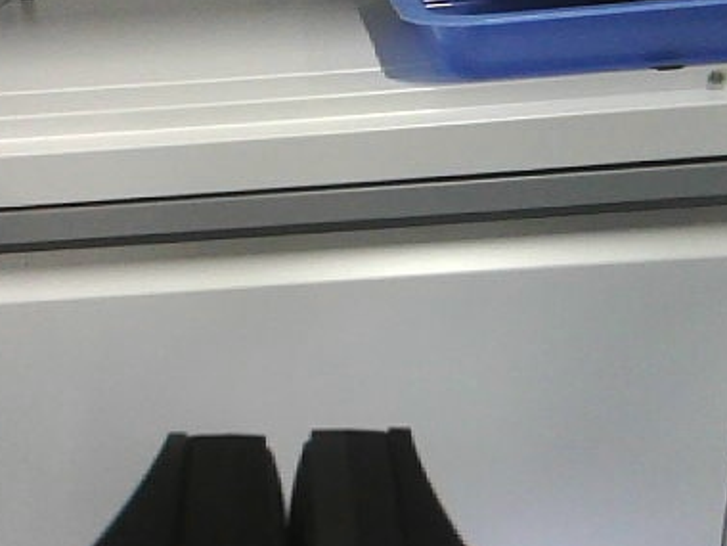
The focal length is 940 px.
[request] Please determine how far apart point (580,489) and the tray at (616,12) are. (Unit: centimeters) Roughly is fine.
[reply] 25 cm
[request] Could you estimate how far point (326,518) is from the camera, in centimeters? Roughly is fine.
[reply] 9 cm
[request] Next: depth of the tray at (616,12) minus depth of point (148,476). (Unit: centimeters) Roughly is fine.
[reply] 34 cm
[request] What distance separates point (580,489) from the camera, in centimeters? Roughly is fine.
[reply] 52 cm
